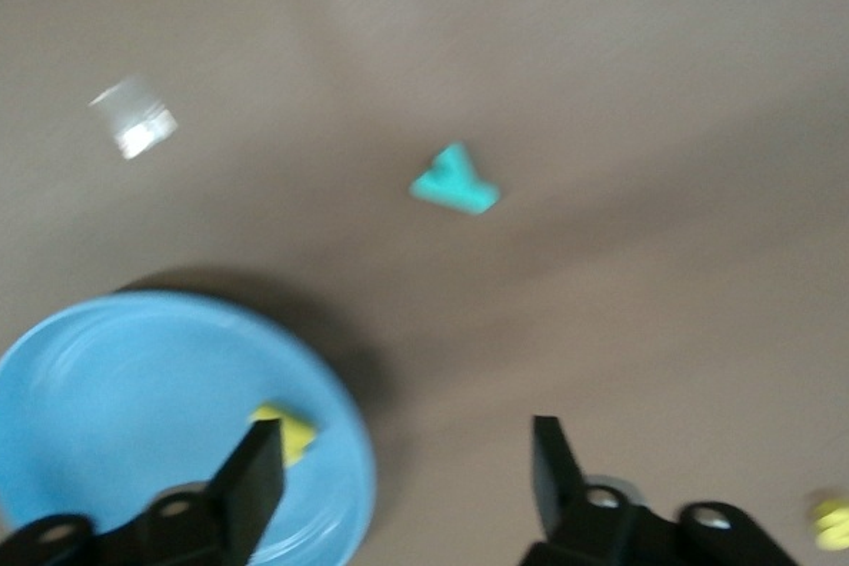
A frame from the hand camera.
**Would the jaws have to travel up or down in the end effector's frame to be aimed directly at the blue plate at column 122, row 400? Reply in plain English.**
In the gripper's frame, the vertical direction toward the blue plate at column 122, row 400 is down.

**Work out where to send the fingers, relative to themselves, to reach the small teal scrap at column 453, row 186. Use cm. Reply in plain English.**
Approximately 1.5 centimeters to the right, 7.4 centimeters up and 9.2 centimeters forward.

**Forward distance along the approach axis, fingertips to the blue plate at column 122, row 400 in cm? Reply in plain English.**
Around 12.1 centimeters forward.

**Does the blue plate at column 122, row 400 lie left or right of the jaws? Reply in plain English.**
Looks like left.

